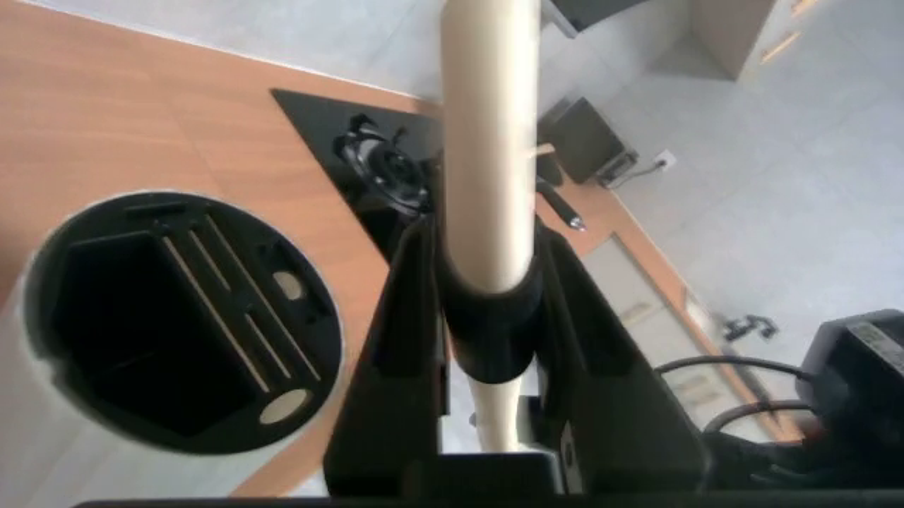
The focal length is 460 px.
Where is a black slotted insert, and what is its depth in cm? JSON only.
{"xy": [185, 325], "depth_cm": 20.1}
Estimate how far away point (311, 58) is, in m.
0.799
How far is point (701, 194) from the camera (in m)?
1.657
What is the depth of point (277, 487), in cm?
37.7
